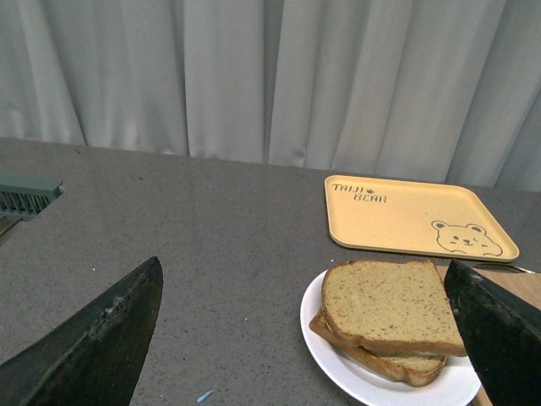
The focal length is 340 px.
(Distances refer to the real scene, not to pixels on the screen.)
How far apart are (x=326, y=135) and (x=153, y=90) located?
37.5 centimetres

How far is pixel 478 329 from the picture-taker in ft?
0.274

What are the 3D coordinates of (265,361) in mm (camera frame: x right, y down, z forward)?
(-5, 166, 364)

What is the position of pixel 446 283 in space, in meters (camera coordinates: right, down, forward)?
(0.052, 0.022, 0.098)

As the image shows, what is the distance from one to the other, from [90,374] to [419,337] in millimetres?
330

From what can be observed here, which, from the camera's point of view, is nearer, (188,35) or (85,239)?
(85,239)

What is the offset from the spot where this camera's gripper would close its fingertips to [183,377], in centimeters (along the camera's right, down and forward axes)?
(-9.9, 15.6, 24.2)

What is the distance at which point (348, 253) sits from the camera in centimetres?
53.0

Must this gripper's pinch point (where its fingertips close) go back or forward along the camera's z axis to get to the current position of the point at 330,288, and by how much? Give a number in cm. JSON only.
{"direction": "forward", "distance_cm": 27.4}

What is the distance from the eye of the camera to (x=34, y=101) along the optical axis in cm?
77.1

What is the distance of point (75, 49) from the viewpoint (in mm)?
682

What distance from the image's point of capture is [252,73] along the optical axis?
0.653 metres

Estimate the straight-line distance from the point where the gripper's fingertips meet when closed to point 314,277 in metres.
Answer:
0.389

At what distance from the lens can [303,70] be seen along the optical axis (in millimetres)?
639

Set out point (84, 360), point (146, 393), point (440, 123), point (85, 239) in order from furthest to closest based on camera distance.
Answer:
1. point (440, 123)
2. point (85, 239)
3. point (146, 393)
4. point (84, 360)

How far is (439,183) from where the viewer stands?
0.725m

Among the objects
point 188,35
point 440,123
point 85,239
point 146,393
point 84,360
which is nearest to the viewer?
point 84,360

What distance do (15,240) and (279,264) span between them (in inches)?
15.95

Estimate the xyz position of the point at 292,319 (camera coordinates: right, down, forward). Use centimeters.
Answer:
(2.7, 13.7, 41.4)

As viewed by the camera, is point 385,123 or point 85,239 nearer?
point 85,239

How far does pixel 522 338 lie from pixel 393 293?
0.315 metres

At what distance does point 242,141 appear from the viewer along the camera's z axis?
740 millimetres

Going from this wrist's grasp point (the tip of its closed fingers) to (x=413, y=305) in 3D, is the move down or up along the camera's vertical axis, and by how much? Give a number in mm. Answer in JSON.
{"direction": "down", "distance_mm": 85}

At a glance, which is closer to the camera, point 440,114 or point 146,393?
point 146,393

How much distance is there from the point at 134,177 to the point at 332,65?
45.1cm

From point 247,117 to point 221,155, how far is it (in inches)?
4.32

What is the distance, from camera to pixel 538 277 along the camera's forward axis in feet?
1.608
